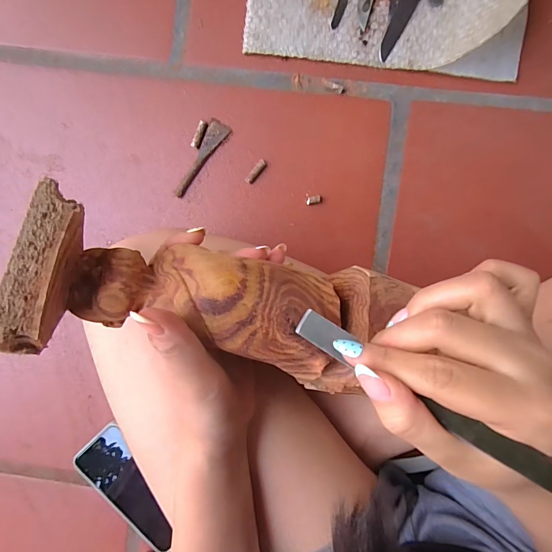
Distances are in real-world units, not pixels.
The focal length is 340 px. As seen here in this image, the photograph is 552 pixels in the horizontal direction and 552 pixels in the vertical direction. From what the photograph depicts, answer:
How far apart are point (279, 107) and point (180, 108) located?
0.119 m

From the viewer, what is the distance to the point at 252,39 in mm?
389

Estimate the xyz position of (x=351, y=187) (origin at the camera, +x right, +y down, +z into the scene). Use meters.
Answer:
(0.088, -0.103, 0.392)

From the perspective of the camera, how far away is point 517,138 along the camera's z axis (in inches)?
14.81

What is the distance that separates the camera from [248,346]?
190 mm

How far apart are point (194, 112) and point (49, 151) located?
0.187 meters

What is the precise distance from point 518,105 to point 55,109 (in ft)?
1.784

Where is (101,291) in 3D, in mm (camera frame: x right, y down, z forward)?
(-87, 7, 168)

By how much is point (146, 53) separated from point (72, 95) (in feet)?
0.340

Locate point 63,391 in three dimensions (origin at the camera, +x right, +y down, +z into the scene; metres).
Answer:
(-0.261, 0.142, 0.416)

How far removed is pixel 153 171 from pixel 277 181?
5.99 inches

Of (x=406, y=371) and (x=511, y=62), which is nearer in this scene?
(x=406, y=371)

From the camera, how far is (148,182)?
409mm

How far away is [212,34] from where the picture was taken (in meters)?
0.398

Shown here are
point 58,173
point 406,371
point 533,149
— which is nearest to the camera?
point 406,371

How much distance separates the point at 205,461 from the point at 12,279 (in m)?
0.149

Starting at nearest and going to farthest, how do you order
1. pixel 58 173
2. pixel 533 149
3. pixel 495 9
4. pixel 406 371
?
pixel 406 371 < pixel 495 9 < pixel 533 149 < pixel 58 173

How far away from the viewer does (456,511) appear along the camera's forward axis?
310 mm

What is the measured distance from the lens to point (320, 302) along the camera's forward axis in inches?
8.30

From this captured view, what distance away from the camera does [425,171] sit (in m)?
0.388

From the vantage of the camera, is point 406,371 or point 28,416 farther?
point 28,416

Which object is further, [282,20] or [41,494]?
[41,494]

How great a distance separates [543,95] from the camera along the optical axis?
1.236 ft
